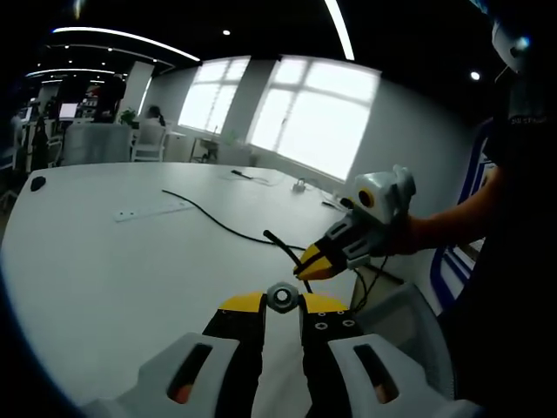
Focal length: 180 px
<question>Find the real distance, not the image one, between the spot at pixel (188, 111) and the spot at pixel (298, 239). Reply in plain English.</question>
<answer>480.4 cm</answer>
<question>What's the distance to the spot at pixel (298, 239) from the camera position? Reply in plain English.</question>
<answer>Maybe 67.1 cm.</answer>
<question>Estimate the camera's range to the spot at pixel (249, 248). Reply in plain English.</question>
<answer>50.2 cm, roughly.</answer>
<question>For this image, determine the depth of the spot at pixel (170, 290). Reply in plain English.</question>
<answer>Close to 26.7 cm.</answer>
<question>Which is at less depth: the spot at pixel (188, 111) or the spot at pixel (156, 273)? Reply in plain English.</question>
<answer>The spot at pixel (156, 273) sits closer.</answer>
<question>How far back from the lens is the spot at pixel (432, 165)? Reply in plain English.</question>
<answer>171.5 cm.</answer>
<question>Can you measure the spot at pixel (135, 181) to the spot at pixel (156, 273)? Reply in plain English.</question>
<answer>Roughly 53.5 cm in a straight line.</answer>
